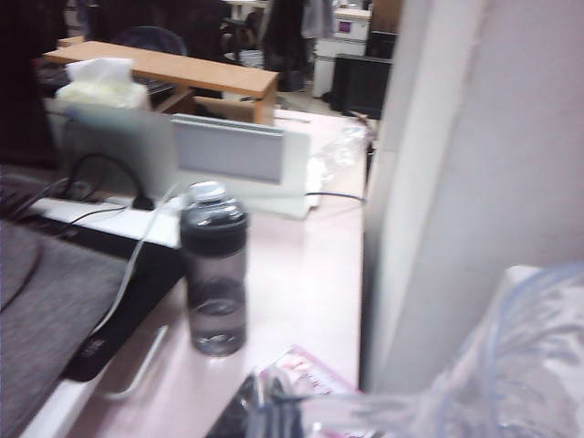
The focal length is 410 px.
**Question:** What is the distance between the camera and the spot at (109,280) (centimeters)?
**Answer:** Its depth is about 47 centimeters.

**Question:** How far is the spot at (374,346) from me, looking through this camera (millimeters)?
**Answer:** Roughly 588 millimeters from the viewpoint.

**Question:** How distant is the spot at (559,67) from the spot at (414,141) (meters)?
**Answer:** Somewhere around 0.23 meters.

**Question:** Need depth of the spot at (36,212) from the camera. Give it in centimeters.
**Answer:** 60 centimeters, roughly.

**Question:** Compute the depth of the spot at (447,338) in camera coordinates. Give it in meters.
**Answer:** Approximately 0.44 meters.

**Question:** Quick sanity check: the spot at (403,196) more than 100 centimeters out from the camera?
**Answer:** no

